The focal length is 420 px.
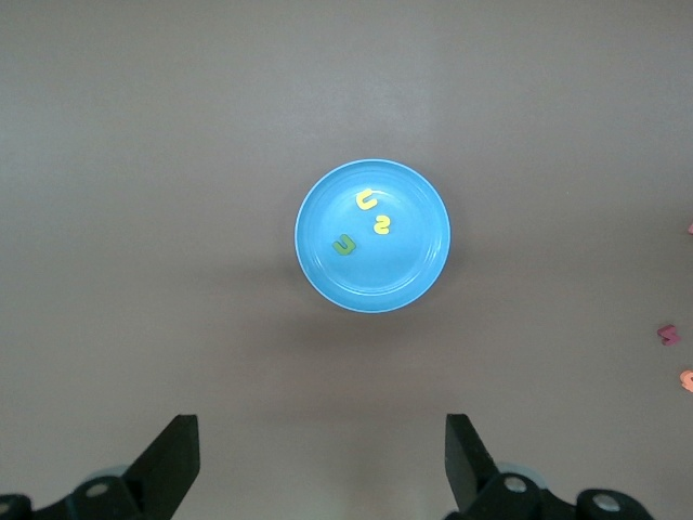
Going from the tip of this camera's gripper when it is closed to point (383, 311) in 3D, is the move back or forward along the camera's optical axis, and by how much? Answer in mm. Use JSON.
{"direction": "forward", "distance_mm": 389}

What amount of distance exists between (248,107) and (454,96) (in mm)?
257

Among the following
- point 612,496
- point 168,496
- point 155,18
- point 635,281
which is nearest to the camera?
point 612,496

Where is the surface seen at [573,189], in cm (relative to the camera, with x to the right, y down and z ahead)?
(29.1, -9.9, 54.3)

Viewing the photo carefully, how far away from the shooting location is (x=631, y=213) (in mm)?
549

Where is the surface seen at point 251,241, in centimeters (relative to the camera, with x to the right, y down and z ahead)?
(-13.1, -3.2, 55.9)

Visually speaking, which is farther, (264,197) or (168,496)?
(264,197)

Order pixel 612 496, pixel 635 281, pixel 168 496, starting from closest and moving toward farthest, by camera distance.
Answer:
pixel 612 496 → pixel 168 496 → pixel 635 281

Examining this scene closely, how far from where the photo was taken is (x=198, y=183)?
54.3 centimetres

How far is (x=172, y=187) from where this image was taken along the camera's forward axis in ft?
1.786

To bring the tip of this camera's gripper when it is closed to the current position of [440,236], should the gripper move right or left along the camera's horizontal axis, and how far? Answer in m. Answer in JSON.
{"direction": "right", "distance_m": 0.126}

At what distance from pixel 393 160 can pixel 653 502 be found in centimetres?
65.0

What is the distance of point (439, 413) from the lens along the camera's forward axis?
23.97 inches

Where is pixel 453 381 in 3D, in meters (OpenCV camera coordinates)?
(0.148, 0.167, 0.599)

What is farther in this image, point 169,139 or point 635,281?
point 635,281

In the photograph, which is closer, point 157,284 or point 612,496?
point 612,496

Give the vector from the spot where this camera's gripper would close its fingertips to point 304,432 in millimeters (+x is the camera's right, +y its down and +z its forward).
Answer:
(-56, 185, 452)

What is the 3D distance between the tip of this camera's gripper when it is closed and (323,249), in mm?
395

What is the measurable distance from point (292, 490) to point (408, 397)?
0.766ft

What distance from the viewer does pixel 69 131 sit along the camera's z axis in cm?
53.0

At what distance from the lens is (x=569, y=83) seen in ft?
1.694

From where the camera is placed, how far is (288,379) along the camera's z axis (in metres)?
0.600

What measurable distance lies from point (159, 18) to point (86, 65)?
10.9 cm

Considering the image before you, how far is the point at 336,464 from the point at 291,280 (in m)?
0.290

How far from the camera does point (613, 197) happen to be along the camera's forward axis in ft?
1.788

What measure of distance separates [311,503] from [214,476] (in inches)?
6.02

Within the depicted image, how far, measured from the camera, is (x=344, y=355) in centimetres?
59.2
